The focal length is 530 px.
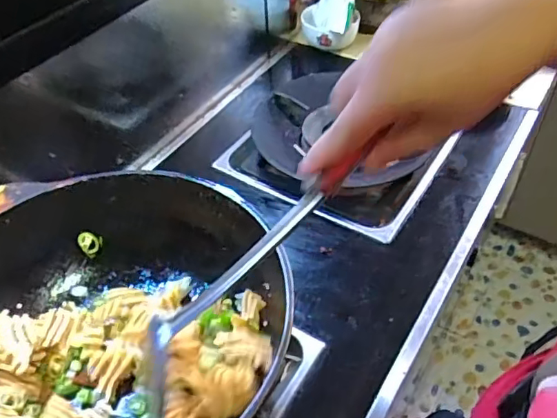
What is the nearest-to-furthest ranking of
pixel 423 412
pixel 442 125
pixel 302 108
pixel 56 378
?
pixel 442 125 < pixel 56 378 < pixel 302 108 < pixel 423 412

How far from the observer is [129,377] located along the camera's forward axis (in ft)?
1.630

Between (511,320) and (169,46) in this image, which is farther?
(511,320)

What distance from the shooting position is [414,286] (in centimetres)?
63.7

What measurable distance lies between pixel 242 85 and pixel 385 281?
0.464 m

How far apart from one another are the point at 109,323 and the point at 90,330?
0.025 metres

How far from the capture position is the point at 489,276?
154.9 cm

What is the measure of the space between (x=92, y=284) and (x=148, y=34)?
1.406ft

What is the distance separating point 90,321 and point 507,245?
1.401 metres

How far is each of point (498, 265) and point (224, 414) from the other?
52.99 inches

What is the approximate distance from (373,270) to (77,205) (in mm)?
350

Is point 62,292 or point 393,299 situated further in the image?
point 393,299

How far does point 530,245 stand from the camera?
1.615 metres

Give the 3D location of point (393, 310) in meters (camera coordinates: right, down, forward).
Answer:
(0.133, 0.117, 0.614)

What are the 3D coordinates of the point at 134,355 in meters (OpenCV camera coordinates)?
(-0.133, 0.135, 0.494)

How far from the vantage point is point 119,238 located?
57.4cm

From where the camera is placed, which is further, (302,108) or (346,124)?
(302,108)

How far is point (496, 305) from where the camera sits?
58.65 inches

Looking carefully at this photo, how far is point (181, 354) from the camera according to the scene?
1.541ft

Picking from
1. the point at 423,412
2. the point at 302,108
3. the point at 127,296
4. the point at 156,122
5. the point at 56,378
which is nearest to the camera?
the point at 56,378

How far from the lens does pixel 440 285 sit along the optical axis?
24.84 inches

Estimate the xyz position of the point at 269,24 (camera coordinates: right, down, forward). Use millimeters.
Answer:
(-18, -340, 978)

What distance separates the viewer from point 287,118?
0.837 metres
